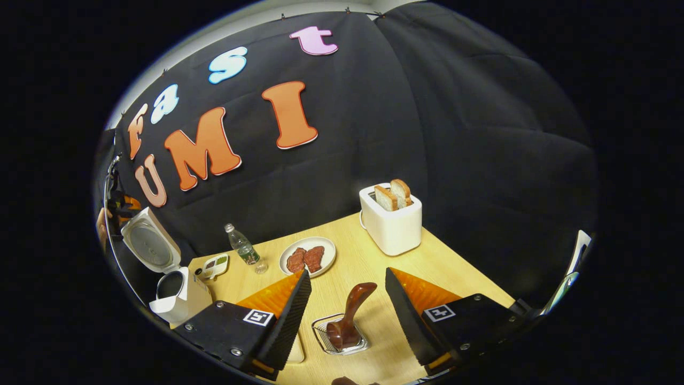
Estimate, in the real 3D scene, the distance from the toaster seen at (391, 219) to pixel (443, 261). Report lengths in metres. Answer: 0.211 m
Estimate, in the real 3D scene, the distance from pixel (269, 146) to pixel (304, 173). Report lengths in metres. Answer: 0.187 m
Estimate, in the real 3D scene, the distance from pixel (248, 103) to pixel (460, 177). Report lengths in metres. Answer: 0.901 m
